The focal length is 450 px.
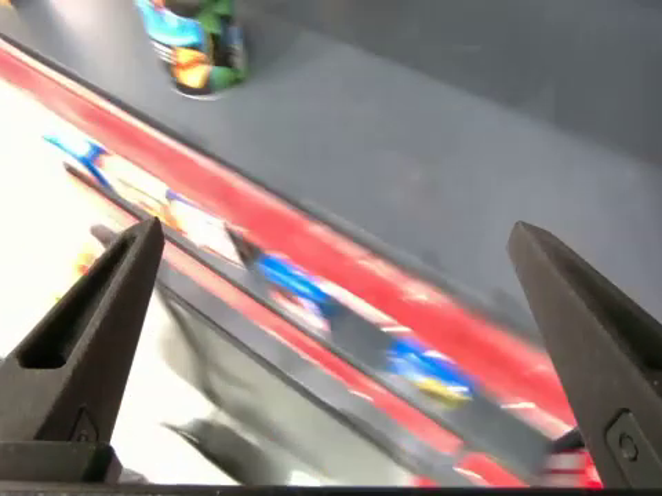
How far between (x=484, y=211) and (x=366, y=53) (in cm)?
17.0

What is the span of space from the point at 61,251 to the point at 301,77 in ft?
3.445

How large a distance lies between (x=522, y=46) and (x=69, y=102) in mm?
382

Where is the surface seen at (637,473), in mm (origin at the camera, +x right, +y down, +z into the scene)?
(52, 38, 79)

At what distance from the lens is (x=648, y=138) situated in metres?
0.326

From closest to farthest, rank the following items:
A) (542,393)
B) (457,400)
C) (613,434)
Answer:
(613,434), (542,393), (457,400)

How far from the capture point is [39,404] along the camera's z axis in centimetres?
6.7

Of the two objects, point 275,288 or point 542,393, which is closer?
point 542,393

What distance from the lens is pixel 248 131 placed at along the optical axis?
1.133 ft

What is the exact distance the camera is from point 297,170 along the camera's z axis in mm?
328

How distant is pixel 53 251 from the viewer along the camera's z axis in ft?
3.756

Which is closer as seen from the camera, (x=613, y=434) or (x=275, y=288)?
(x=613, y=434)

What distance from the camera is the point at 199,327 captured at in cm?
115.8

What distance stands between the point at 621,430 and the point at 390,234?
8.82 inches

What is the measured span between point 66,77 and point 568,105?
0.409 meters

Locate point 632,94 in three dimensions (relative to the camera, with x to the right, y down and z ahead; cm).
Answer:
(22.2, -11.3, 34.4)

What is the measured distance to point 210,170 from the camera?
0.334 m

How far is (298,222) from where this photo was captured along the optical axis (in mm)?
314

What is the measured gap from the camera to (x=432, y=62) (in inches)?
14.52

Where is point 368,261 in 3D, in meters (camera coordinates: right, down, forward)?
(0.025, 0.009, 0.304)

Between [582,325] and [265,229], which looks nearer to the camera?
[582,325]

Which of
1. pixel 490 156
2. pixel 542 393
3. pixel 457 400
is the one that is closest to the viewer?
pixel 542 393

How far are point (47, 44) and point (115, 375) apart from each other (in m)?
0.434
